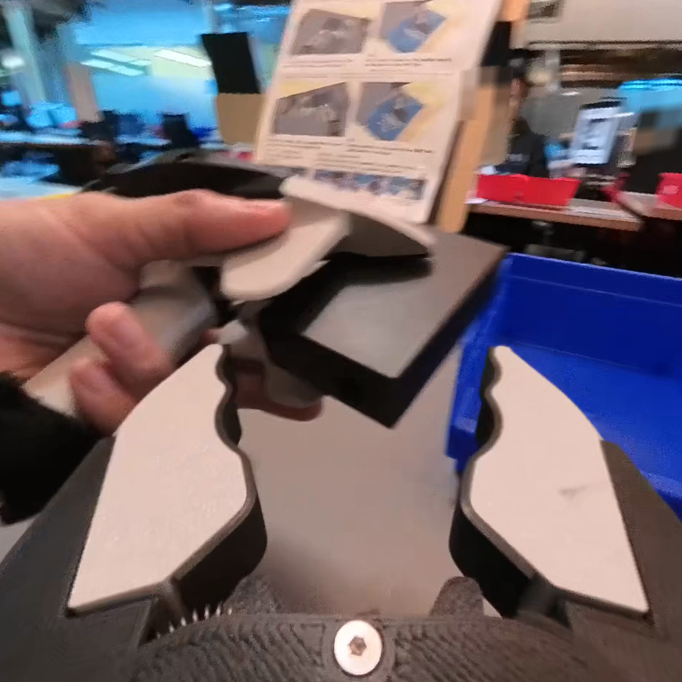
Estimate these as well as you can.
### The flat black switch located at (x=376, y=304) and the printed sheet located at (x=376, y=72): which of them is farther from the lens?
The printed sheet is deeper.

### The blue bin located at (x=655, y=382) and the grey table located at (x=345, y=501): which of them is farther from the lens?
The blue bin is deeper.

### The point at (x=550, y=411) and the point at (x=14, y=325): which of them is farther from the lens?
The point at (x=14, y=325) is deeper.

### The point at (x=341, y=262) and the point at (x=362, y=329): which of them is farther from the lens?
The point at (x=341, y=262) is deeper.

